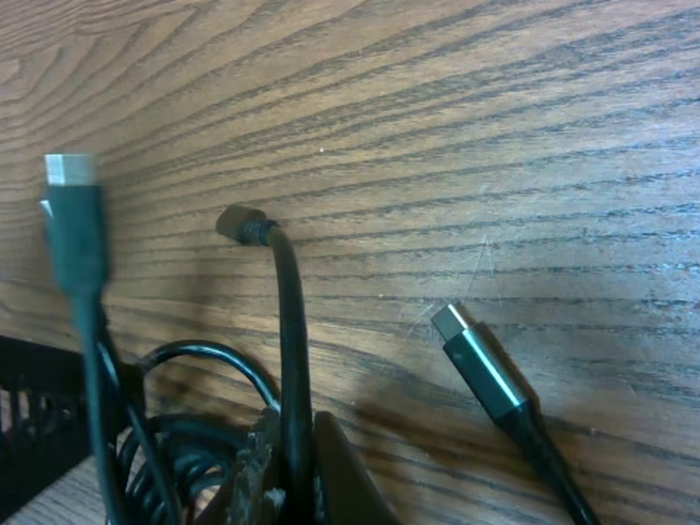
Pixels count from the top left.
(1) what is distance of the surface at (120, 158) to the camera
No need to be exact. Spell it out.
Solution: nineteen centimetres
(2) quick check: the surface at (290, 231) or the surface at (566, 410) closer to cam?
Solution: the surface at (566, 410)
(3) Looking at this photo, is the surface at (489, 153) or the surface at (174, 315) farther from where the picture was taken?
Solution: the surface at (174, 315)
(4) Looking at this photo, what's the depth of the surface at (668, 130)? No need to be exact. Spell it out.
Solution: eleven centimetres
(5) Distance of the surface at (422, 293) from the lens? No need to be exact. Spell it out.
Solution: thirteen centimetres
